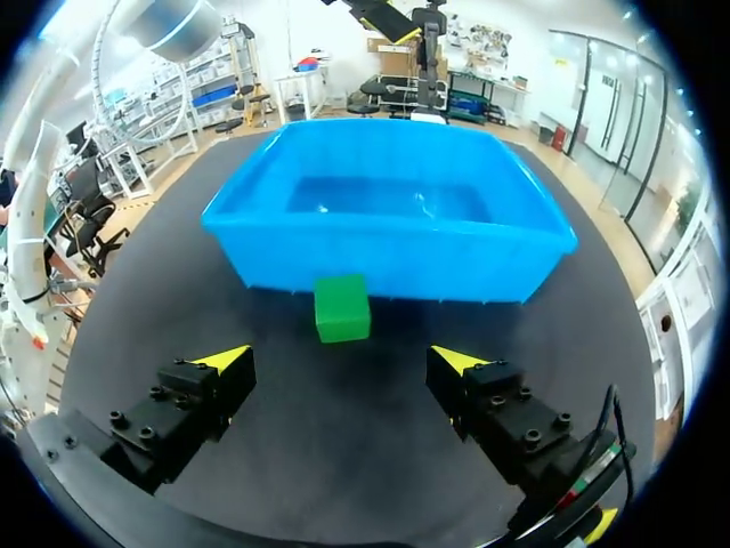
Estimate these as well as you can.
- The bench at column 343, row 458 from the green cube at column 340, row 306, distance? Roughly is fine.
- 3 in.
